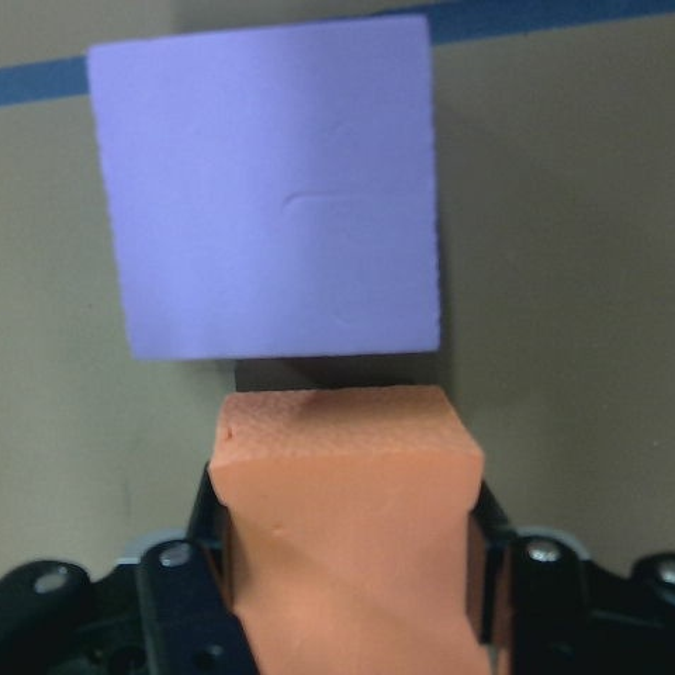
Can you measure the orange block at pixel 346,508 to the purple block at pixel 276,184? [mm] about 65 millimeters
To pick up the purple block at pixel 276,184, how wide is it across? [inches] about 2.4 inches
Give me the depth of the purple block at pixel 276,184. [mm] about 121 millimeters
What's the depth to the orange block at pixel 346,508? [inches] about 5.2 inches
